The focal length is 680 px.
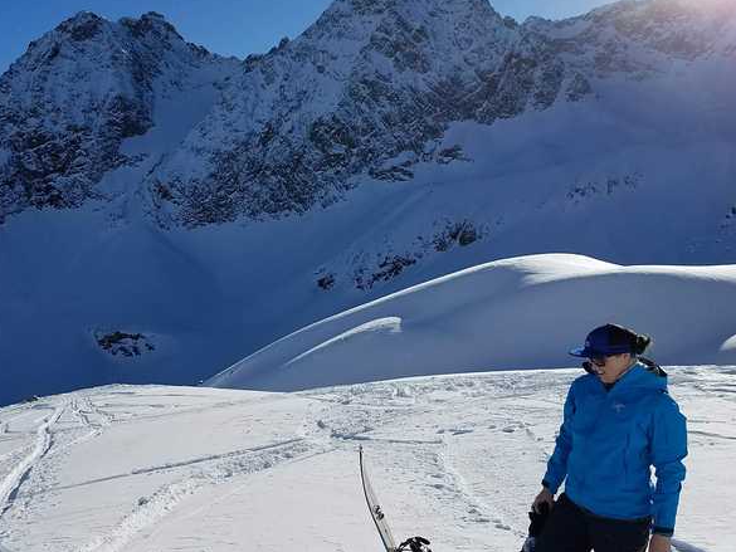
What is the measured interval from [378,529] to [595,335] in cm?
326

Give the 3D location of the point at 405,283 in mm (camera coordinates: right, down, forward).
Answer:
(3338, 675, 60240)

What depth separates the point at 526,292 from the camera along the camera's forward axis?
25.9 m

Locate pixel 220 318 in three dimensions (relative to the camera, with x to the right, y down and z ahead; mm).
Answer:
(-14413, 4186, 65890)

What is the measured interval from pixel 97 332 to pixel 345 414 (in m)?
57.6

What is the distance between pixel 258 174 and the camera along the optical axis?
3146 inches

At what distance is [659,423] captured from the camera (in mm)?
3377

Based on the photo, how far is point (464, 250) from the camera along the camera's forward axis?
61472 mm

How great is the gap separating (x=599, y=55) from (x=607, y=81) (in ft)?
12.9

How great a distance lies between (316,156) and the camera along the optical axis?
7883cm

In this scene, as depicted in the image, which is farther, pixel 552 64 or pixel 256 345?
pixel 552 64

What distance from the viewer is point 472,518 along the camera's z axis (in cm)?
652

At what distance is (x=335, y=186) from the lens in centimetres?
7725

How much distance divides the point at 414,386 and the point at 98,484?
8.34 meters

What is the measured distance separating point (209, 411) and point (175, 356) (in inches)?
1918

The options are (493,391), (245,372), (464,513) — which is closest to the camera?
(464,513)

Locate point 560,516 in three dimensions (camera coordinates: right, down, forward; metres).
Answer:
(1.06, 1.33, 3.74)

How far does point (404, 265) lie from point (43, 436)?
49.4 metres

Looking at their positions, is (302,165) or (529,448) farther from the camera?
(302,165)

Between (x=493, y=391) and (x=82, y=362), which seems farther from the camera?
(x=82, y=362)

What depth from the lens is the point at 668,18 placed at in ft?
253

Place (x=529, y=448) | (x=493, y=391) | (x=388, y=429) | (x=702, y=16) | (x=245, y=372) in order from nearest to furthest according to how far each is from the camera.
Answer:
1. (x=529, y=448)
2. (x=388, y=429)
3. (x=493, y=391)
4. (x=245, y=372)
5. (x=702, y=16)

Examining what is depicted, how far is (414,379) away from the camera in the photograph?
17657 mm
